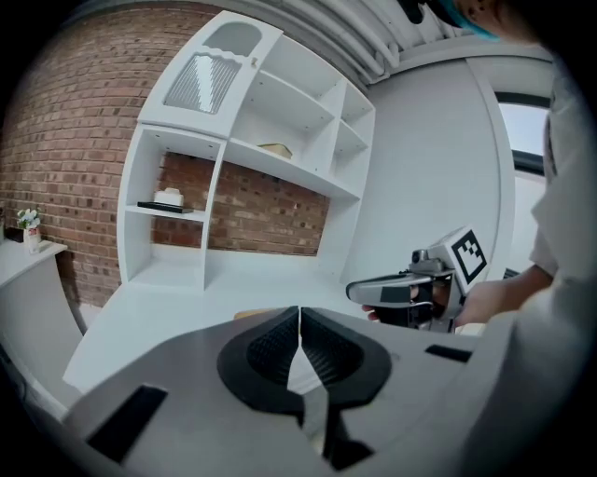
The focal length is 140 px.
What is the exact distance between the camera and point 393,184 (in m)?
0.90

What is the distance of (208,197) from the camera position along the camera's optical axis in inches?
14.69

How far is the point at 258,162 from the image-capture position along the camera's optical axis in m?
0.53

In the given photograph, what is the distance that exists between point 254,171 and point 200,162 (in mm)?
283

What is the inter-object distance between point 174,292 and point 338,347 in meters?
0.53

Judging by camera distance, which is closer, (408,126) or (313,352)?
(313,352)

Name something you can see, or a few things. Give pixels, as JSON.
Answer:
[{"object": "container", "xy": [243, 314]}]

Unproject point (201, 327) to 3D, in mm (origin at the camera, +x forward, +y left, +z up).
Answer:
(281, 247, -229)

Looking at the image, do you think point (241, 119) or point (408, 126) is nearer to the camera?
point (241, 119)

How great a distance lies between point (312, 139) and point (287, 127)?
15.5 cm

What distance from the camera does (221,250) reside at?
647 millimetres

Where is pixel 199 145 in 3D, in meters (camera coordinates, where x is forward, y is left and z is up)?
(0.366, 0.332, 0.311)

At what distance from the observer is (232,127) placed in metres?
0.35

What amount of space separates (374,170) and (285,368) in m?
1.33

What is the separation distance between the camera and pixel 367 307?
0.19 metres

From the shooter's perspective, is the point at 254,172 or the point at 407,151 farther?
the point at 407,151

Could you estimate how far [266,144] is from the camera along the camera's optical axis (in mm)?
498

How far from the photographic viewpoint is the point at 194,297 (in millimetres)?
376
